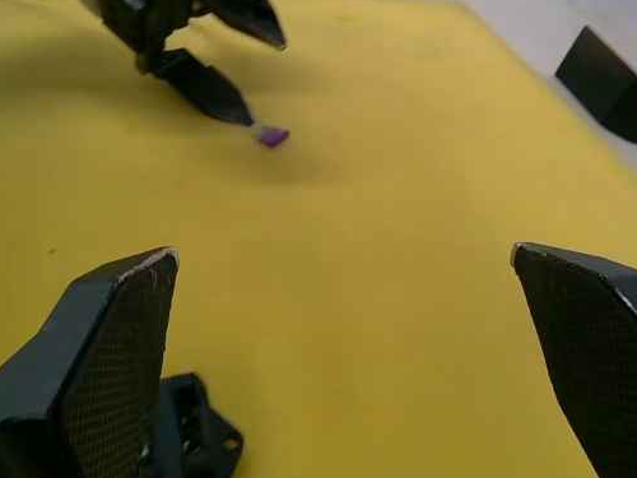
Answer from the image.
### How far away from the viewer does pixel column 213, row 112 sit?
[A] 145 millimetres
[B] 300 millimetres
[B] 300 millimetres

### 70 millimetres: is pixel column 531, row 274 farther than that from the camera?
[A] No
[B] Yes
[B] Yes

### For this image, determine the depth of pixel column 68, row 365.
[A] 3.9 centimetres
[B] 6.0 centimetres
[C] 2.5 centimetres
[B] 6.0 centimetres

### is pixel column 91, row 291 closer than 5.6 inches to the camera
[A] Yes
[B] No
[A] Yes

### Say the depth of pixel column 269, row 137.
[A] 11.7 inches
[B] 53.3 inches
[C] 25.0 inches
[A] 11.7 inches

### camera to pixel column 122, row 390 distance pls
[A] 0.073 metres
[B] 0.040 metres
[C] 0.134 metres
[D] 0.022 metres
[A] 0.073 metres

